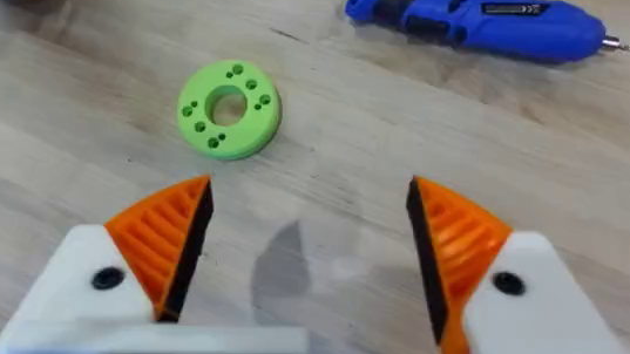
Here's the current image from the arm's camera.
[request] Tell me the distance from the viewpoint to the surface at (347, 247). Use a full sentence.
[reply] Measured from the camera, the surface at (347, 247) is 14.0 inches away.
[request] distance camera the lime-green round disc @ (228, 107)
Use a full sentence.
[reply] The camera is separated from the lime-green round disc @ (228, 107) by 15.2 inches.
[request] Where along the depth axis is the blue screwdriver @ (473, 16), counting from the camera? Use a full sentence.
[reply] In camera coordinates, the blue screwdriver @ (473, 16) has a depth of 13.6 inches.
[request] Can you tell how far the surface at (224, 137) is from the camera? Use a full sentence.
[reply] In this image, the depth of the surface at (224, 137) is roughly 14.5 inches.
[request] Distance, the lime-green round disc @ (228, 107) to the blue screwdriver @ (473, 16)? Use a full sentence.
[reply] The direct distance between the lime-green round disc @ (228, 107) and the blue screwdriver @ (473, 16) works out to 8.6 inches.
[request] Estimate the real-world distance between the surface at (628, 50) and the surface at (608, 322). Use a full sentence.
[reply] The surface at (628, 50) and the surface at (608, 322) are 8.9 inches apart.
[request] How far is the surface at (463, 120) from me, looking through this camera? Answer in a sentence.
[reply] The distance between the camera and the surface at (463, 120) comes out to 14.7 inches.
